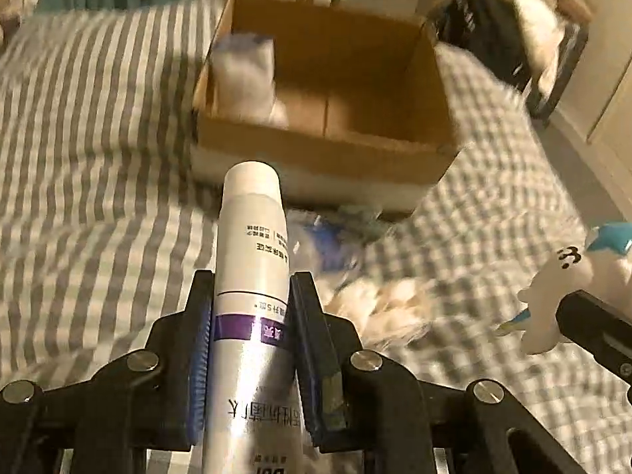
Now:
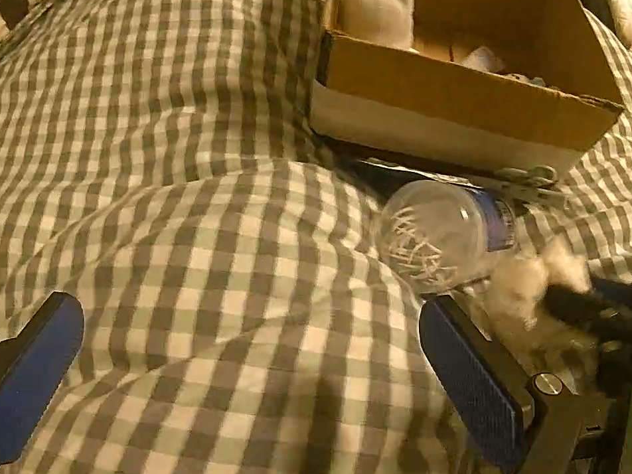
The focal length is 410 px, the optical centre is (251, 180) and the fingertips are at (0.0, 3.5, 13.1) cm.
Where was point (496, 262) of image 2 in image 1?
[340, 280]
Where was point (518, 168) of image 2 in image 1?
[360, 205]
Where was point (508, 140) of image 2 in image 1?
[354, 182]
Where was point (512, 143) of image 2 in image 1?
[358, 184]
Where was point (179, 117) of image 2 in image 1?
[91, 169]
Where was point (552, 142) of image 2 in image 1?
[396, 181]
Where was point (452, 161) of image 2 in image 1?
[308, 200]
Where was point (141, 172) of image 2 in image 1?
[62, 214]
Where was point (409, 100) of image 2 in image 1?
[265, 155]
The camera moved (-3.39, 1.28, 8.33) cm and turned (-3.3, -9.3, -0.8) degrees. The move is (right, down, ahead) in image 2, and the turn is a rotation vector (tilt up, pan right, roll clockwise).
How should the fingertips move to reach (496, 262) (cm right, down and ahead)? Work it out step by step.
Same point in image 1: (340, 280)
Lens distortion: too large to triangulate
Estimated depth ≈ 20.0 cm
Right of the camera ≈ 14.0 cm
Down from the camera ≈ 4.6 cm
From the fingertips = (right, down, depth) - fingertips = (14.0, 4.6, 20.0) - (0.0, 3.5, 13.1) = (14.0, 1.1, 6.9) cm
Is that point where the fingertips would close? no
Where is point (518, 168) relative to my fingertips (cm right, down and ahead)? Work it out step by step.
Same point in image 1: (360, 205)
Lens distortion: too large to triangulate
Estimated depth ≈ 25.0 cm
Right of the camera ≈ 19.3 cm
Down from the camera ≈ -0.8 cm
From the fingertips = (right, down, depth) - fingertips = (19.3, -0.8, 25.0) - (0.0, 3.5, 13.1) = (19.3, -4.3, 11.9) cm
Is that point where the fingertips would close? no
